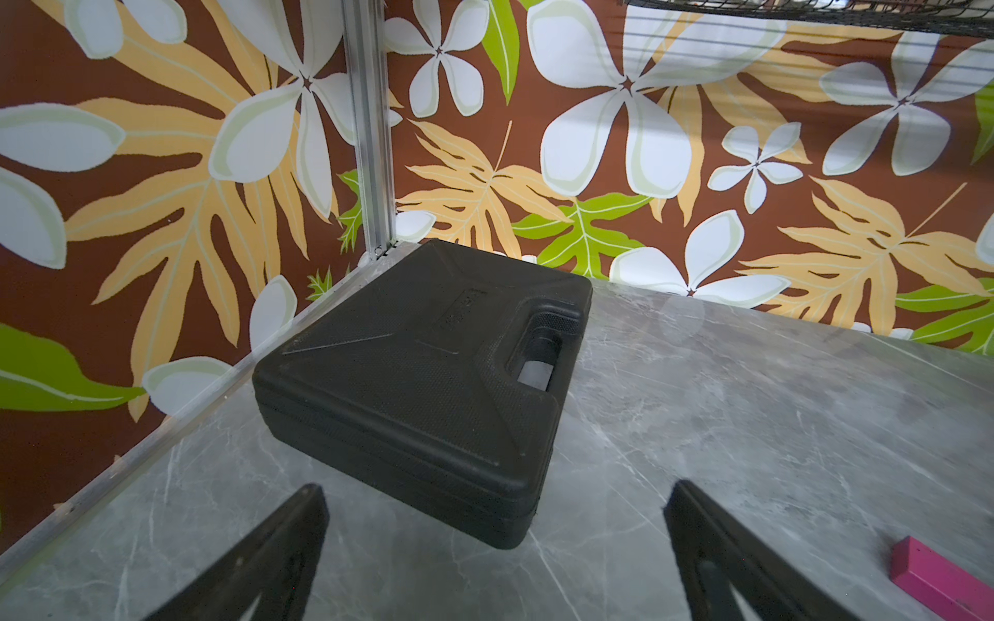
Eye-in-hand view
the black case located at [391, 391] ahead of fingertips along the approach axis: 10 cm.
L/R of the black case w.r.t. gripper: Left.
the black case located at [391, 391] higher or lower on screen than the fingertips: Higher.
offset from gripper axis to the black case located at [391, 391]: Left: 6 cm, down: 5 cm.
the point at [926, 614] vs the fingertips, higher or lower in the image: Lower.
